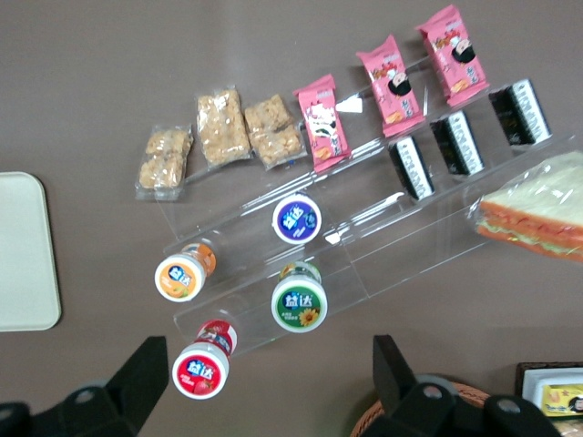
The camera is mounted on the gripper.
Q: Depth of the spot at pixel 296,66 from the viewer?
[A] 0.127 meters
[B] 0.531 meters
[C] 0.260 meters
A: B
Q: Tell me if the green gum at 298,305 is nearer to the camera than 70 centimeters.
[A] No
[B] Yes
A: B
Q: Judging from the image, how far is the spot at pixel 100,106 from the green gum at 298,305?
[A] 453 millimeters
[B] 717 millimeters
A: A
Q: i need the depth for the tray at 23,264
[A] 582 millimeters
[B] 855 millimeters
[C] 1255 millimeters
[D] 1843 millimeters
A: A
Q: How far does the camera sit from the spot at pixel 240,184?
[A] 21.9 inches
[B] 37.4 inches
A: A
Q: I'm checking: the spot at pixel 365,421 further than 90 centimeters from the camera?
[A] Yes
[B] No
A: B
